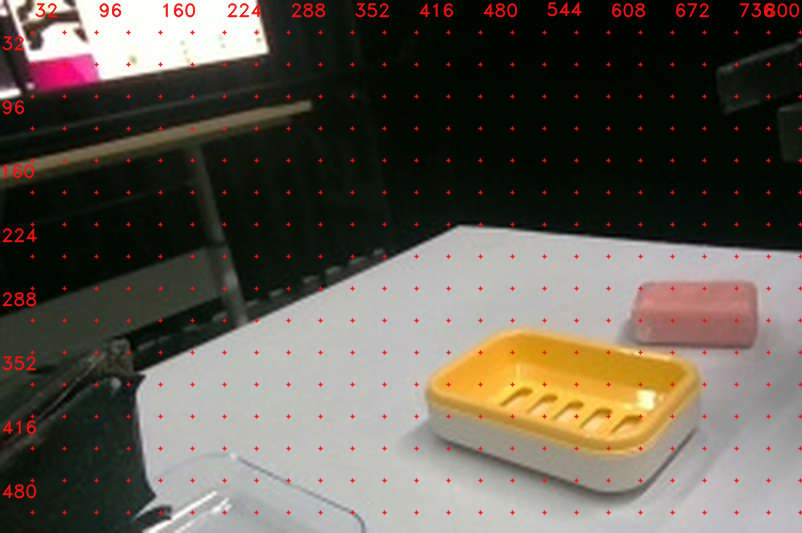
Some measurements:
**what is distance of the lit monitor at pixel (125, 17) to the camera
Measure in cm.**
about 165.2 cm

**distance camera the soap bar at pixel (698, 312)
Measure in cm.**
about 43.9 cm

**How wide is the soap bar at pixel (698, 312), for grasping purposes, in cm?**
about 4.4 cm

